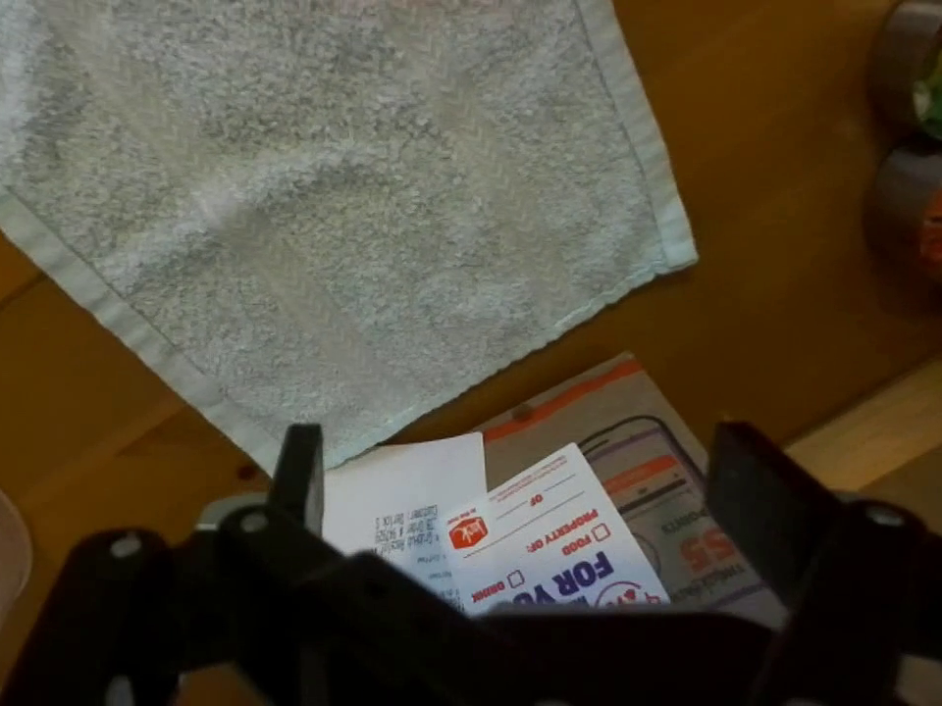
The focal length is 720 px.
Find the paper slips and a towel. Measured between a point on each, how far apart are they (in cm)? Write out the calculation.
Paper slips: at (554, 540), depth ≈ 27.1 cm
Towel: at (340, 215), depth ≈ 28.8 cm
Difference across the image ≈ 15.0 cm
Depth difference = 28.8 - 27.1 = 1.7 cm
Total distance = √(difference across the image² + depth difference²) = √(15.0² + 1.7²) = 15.1 cm
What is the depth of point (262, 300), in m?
0.300
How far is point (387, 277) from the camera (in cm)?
30.6
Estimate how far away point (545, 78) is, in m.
0.276
